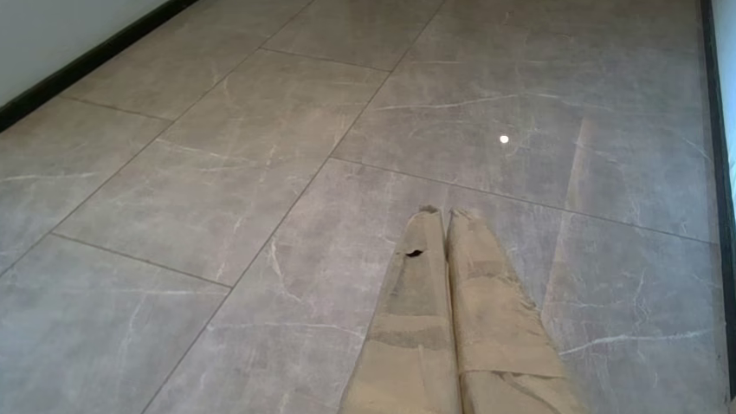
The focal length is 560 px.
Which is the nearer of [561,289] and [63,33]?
[561,289]

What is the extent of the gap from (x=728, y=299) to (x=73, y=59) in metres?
1.668

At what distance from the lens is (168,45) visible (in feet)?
5.774

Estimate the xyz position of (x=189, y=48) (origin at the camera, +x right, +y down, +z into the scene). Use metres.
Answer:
(-0.528, -0.465, 1.739)

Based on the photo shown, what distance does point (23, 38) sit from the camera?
1441mm

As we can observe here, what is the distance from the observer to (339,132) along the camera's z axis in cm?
138.8

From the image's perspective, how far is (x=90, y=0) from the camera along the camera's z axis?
1.610 metres

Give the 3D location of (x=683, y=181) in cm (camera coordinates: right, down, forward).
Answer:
(69.7, -5.6, 121.9)

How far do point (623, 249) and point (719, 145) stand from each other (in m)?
0.455

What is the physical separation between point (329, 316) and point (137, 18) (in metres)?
1.280

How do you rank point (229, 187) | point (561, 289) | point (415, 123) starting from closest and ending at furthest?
1. point (561, 289)
2. point (229, 187)
3. point (415, 123)

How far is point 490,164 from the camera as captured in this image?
1.272 m

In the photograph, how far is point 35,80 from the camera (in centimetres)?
149.4

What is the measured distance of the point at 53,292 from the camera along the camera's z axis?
101.5 cm

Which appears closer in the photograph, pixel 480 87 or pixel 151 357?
pixel 151 357

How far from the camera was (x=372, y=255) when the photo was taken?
1067mm

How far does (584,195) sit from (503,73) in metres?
0.547

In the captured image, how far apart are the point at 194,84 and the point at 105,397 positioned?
95.5 cm

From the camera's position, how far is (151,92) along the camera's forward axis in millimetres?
1545

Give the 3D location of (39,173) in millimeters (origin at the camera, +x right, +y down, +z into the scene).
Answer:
(-727, -71, 1283)

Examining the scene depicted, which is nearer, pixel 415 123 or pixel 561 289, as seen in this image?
pixel 561 289

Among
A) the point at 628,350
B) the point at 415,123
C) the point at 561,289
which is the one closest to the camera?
the point at 628,350

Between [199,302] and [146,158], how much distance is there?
0.476 m
